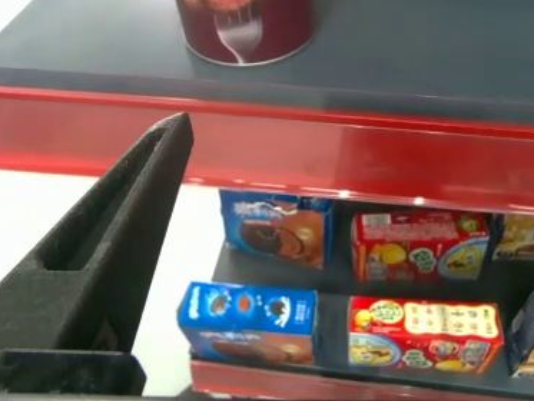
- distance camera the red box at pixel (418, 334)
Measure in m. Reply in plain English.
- I'd say 0.477 m.
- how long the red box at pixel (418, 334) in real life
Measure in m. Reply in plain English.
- I'd put the red box at pixel (418, 334) at 0.157 m.
